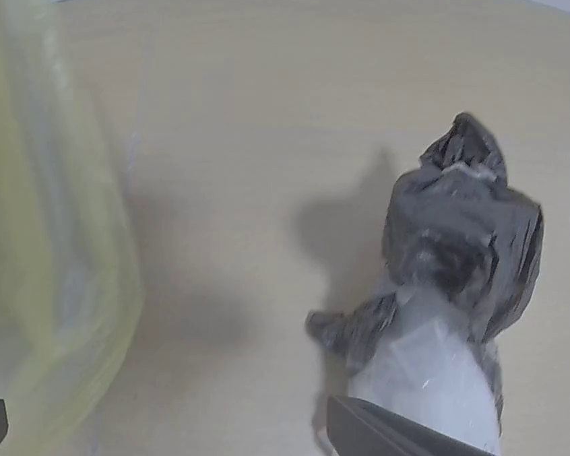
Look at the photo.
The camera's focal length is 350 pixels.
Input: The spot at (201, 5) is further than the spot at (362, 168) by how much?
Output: approx. 0.07m
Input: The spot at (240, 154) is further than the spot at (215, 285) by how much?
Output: approx. 0.04m
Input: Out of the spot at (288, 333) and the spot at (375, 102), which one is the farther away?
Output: the spot at (375, 102)
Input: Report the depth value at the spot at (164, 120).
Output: approx. 0.28m
